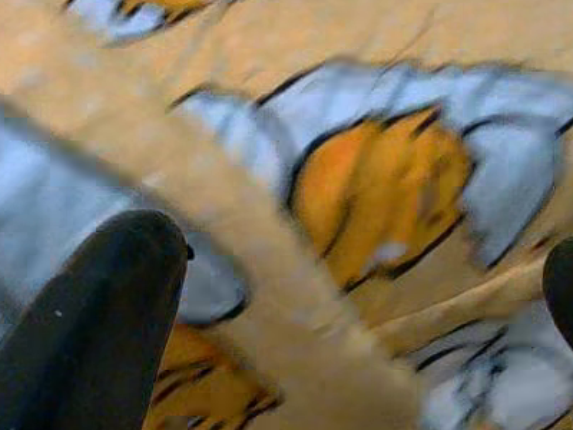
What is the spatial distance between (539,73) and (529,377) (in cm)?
29.4

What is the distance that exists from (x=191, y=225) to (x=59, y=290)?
0.758 ft

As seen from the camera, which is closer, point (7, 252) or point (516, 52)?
point (7, 252)

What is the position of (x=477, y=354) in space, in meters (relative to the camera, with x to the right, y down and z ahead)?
(0.174, 0.127, 0.520)

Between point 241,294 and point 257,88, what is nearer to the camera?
point 241,294

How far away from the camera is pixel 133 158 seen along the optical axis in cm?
29.9

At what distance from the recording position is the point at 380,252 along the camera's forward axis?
392 mm

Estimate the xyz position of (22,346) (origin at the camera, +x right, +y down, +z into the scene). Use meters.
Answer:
(-0.029, 0.014, 0.066)

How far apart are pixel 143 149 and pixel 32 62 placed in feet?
0.24

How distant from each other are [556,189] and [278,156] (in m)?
0.22

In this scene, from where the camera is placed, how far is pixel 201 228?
0.31 m

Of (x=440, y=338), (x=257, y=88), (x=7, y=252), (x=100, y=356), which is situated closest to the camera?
(x=100, y=356)

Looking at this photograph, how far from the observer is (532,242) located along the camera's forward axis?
0.45 m

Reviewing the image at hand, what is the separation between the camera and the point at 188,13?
1.368ft

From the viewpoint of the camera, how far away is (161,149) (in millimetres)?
304

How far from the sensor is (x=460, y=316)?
45.4 centimetres

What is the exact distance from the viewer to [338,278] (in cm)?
38.9

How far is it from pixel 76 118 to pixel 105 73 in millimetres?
32

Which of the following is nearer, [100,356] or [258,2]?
[100,356]

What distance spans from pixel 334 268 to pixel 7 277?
191 millimetres

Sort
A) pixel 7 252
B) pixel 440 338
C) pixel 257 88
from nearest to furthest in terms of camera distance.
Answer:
pixel 7 252, pixel 257 88, pixel 440 338

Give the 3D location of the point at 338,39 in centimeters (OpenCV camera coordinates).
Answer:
(3.8, -12.6, 41.4)

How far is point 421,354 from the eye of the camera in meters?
0.47
